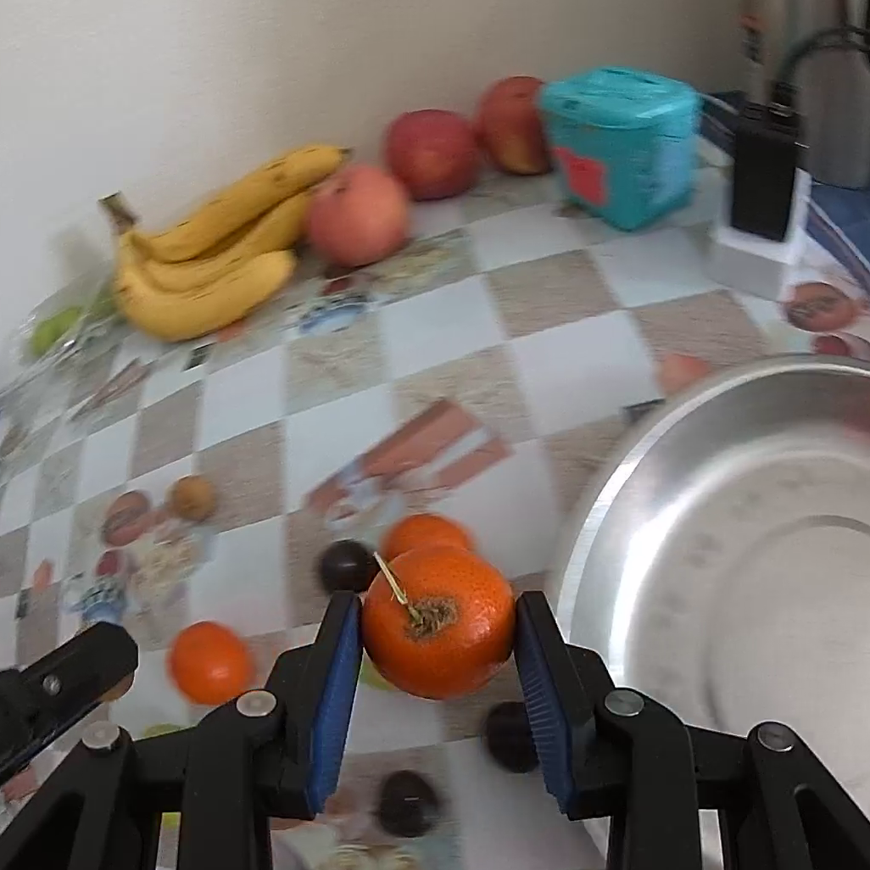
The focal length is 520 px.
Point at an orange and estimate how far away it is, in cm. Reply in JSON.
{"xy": [442, 645], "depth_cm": 10.4}
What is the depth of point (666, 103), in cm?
21.1
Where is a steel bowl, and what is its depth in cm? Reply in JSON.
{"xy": [809, 546], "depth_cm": 17.1}
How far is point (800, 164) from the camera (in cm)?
16.4
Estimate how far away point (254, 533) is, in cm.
26.1
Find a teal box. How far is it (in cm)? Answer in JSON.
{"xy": [621, 129], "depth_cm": 21.8}
